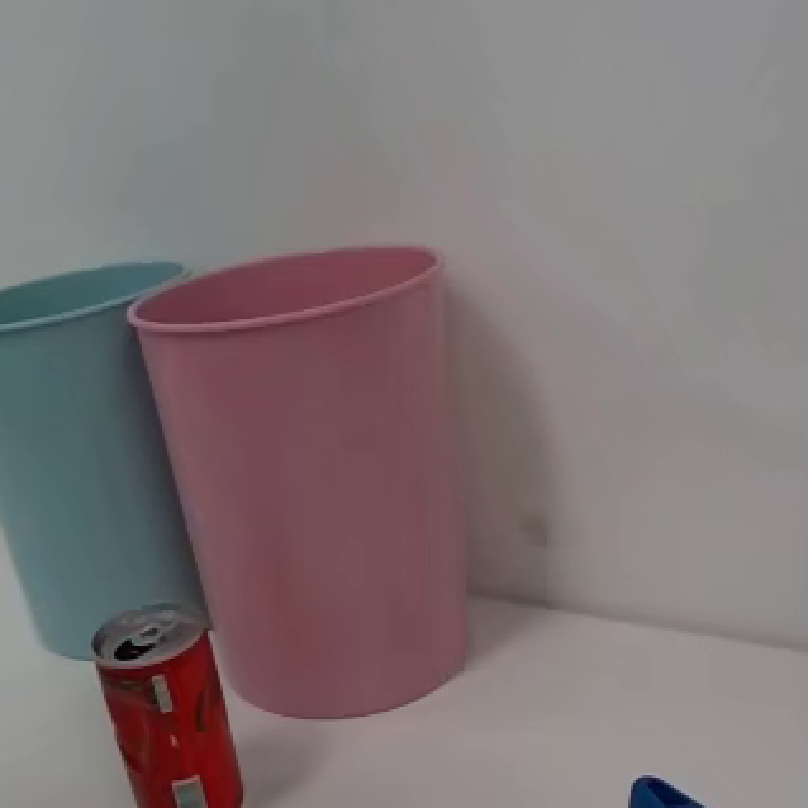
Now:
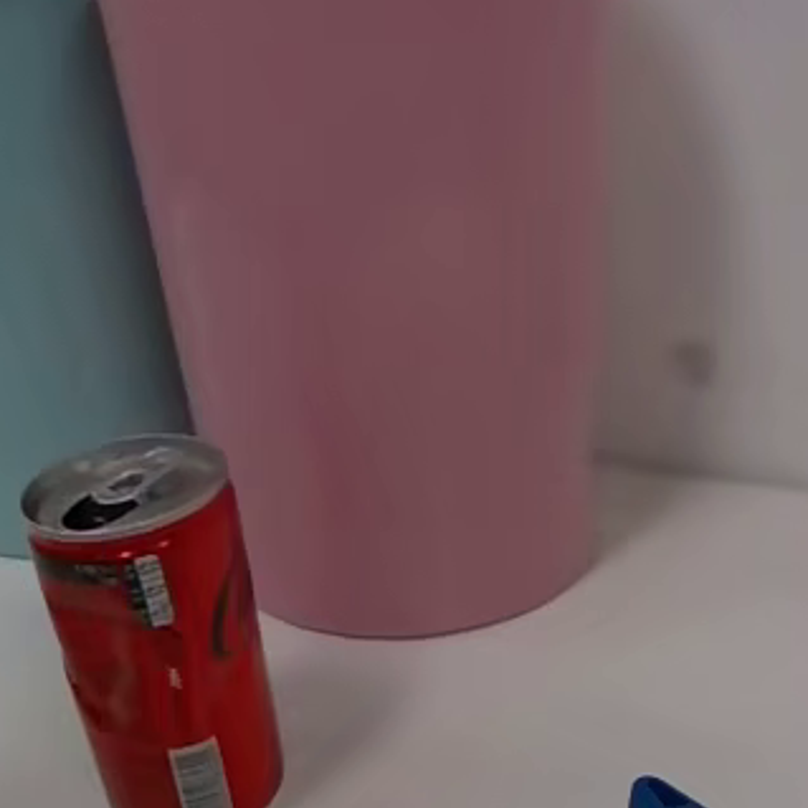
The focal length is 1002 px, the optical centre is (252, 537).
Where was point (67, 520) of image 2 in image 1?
[116, 654]
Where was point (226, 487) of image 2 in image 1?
[203, 635]
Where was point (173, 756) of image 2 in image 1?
[174, 786]
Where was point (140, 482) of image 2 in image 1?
[156, 632]
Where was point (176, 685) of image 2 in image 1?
[175, 745]
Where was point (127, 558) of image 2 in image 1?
[148, 676]
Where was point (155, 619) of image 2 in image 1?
[163, 709]
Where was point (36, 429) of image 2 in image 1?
[96, 575]
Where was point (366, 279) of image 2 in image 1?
[291, 507]
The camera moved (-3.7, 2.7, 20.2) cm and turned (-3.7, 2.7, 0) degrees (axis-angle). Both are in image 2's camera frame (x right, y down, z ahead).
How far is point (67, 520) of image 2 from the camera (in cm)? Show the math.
In image 1: (116, 654)
Lens distortion: small
Corrected for the turn = (116, 654) rotated by (3.7, -2.7, 0) degrees = (68, 589)
Parallax in y = 589 - 520 = 69 px
Pixels from centre = 589 - 537 = 52 px
Depth = (focal length · move down - pixels from centre · move ahead) / parallax = (1002 · 2.7 - 52 · 20.2) / 69 = (2705.4 - 1050.4) / 69 = 1655 / 69 = 24.0 cm
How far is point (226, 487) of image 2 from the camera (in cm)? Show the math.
In image 1: (203, 635)
Lens distortion: small
Corrected for the turn = (203, 635) rotated by (3.7, -2.7, 0) degrees = (156, 570)
Parallax in y = 570 - 487 = 83 px
Pixels from centre = 570 - 537 = 33 px
Depth = (focal length · move down - pixels from centre · move ahead) / parallax = (1002 · 2.7 - 33 · 20.2) / 83 = (2705.4 - 666.6) / 83 = 2038.8 / 83 = 24.6 cm
